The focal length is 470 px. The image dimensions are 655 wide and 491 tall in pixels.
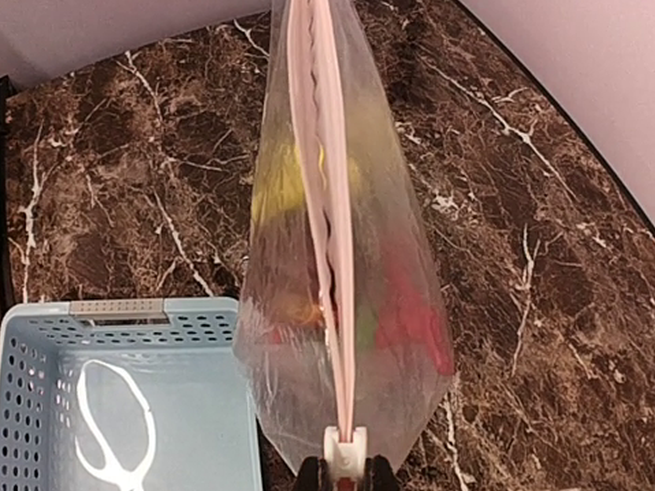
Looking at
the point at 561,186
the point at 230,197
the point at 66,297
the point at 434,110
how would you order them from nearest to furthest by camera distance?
1. the point at 66,297
2. the point at 230,197
3. the point at 561,186
4. the point at 434,110

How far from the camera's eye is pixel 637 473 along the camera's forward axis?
1.170 feet

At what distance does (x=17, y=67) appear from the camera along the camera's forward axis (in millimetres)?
557

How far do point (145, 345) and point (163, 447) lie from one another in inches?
3.54

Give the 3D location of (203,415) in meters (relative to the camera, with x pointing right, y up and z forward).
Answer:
(-0.106, -0.143, 0.370)

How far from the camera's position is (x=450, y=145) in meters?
0.528

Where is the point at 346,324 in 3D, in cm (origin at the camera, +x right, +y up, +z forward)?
(0.4, -1.8, 10.4)

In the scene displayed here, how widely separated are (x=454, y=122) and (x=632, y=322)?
12.43 inches

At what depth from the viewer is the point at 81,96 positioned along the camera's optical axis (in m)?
0.540

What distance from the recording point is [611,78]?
497 millimetres

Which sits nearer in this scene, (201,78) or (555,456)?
(555,456)

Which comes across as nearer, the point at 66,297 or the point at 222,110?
the point at 66,297

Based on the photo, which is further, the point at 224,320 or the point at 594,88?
the point at 594,88

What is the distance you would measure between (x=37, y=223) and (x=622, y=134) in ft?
2.346

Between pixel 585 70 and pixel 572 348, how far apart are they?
37.0cm

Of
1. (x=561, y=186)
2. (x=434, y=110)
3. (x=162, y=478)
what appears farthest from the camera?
(x=434, y=110)

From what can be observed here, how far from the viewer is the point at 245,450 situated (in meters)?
0.359

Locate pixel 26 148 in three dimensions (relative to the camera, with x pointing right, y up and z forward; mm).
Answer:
(-377, 119, 496)

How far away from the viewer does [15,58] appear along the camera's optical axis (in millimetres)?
544

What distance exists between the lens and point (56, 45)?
56.3cm

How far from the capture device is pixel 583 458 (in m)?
0.366

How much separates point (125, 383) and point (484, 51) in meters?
0.626

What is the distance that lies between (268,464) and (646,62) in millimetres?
591
